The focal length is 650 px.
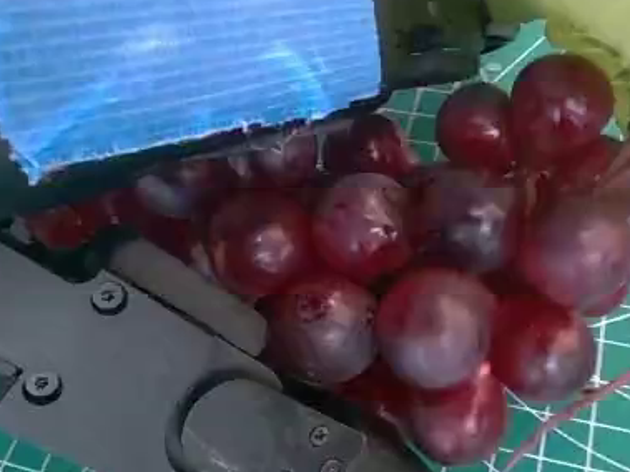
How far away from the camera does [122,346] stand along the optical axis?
3.33 inches

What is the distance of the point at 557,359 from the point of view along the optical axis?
0.363 feet

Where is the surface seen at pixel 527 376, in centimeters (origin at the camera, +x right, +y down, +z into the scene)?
(3.8, 2.5, 11.3)

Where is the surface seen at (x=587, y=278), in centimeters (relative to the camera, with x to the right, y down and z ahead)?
(4.8, 0.7, 11.0)

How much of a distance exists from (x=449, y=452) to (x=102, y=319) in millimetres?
64

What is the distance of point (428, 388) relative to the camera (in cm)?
11.3

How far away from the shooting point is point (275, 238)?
118 mm

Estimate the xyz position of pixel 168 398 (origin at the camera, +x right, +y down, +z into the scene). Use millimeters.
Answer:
(-19, 21, 88)

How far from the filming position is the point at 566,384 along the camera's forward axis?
0.113 meters

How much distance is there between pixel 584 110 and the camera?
11.8 cm

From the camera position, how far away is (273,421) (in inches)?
3.69

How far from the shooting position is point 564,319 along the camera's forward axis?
0.113m

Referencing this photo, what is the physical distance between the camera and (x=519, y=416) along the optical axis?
15.2cm

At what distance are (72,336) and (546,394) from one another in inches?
3.16
